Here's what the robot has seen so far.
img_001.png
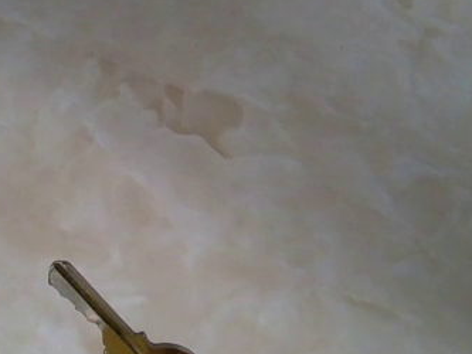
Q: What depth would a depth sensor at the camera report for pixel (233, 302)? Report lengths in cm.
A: approximately 24.2 cm
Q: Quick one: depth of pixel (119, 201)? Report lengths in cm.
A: approximately 25.3 cm
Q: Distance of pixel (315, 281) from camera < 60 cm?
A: yes
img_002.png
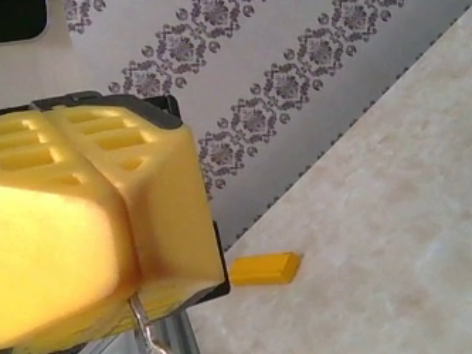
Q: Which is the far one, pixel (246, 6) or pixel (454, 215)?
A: pixel (246, 6)
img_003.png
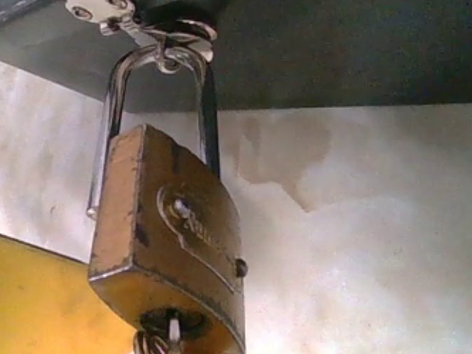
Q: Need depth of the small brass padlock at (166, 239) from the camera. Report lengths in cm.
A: approximately 7.9 cm
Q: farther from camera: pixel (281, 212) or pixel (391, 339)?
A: pixel (281, 212)
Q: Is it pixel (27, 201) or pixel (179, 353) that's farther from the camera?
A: pixel (27, 201)
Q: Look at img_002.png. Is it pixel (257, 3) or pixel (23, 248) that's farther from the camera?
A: pixel (257, 3)
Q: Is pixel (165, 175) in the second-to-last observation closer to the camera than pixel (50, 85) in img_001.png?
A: yes
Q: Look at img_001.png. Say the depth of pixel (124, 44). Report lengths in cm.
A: approximately 27.1 cm
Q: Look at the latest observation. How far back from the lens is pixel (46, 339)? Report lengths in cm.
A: approximately 13.4 cm
